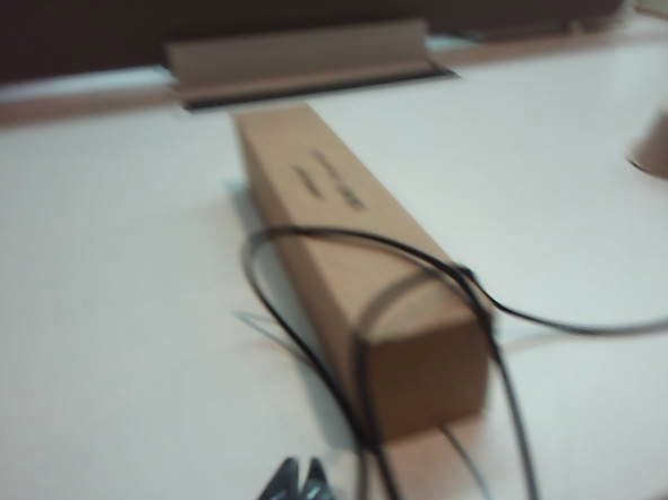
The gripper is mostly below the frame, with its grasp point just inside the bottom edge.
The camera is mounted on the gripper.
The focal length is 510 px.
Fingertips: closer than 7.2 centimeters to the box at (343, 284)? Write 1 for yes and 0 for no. 0
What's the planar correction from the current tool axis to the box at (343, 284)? right 0.3 centimeters and down 4.4 centimeters
